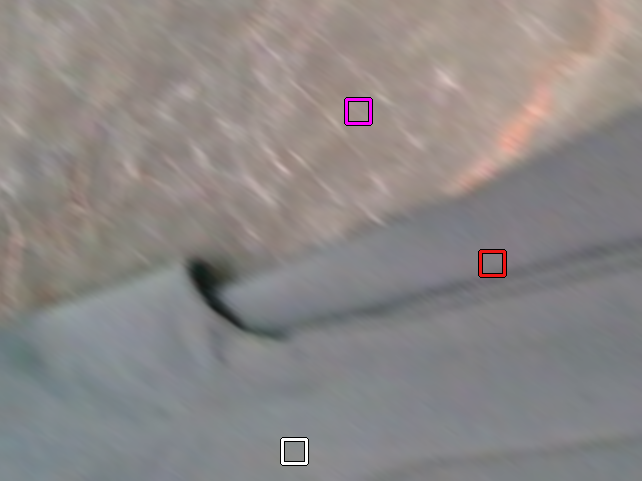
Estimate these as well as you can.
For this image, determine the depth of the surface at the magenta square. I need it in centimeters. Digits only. 25.0
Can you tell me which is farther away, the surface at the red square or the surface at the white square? surface at the white square
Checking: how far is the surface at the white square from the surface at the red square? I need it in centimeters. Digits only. 11.2
